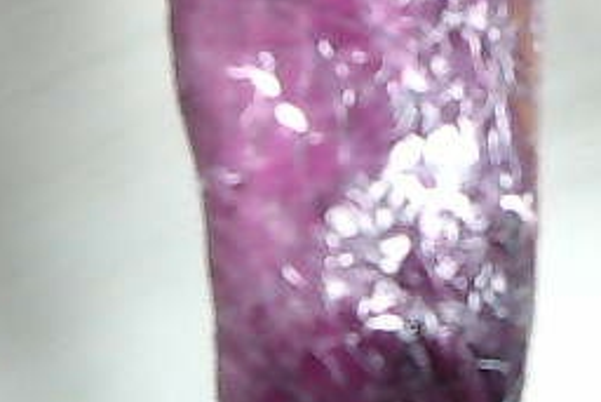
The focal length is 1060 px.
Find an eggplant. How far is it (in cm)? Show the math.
Position in the image: (355, 198)
Edges: (205, 222), (536, 219)
Span in pixels = sqrt((536 - 205)**2 + (222 - 219)**2) = 331 px
True span ~ 2.8 cm
Depth = focal length * true span / span in pixels = 1060 * 2.8 / 331 = 9.0 cm
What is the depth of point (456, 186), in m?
0.085
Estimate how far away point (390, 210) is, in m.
0.085
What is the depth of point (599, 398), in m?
0.311
